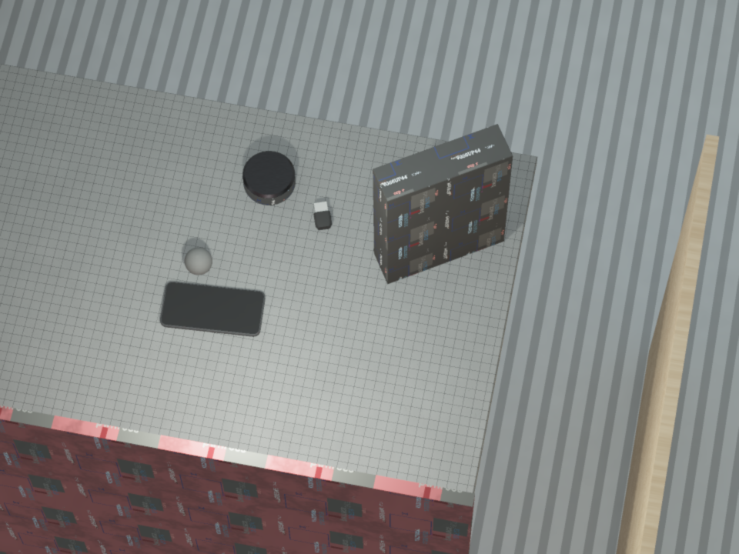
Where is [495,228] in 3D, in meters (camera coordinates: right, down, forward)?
(0.198, -0.077, 3.778)

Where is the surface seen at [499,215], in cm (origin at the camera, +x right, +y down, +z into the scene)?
(20.3, -9.7, 373.9)

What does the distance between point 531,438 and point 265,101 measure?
0.882 meters

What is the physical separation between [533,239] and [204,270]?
1.052 metres

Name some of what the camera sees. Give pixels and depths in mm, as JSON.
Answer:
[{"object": "can", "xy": [269, 178], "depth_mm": 3851}, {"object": "box", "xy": [441, 203], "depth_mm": 3614}]

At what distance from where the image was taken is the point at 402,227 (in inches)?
143.19

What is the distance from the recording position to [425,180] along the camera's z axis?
3545 millimetres

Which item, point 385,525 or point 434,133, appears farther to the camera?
point 434,133

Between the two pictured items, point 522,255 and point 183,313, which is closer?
point 183,313

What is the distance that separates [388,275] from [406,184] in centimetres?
27.6

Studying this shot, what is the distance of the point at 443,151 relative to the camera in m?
3.563

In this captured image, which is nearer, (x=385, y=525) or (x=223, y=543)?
(x=385, y=525)

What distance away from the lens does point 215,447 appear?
3395 mm

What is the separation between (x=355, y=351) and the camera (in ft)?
12.361

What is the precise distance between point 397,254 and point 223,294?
11.52 inches

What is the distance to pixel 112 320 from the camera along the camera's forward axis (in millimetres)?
3792

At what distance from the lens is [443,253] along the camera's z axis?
3789 millimetres

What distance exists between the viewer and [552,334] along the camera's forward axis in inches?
180.69
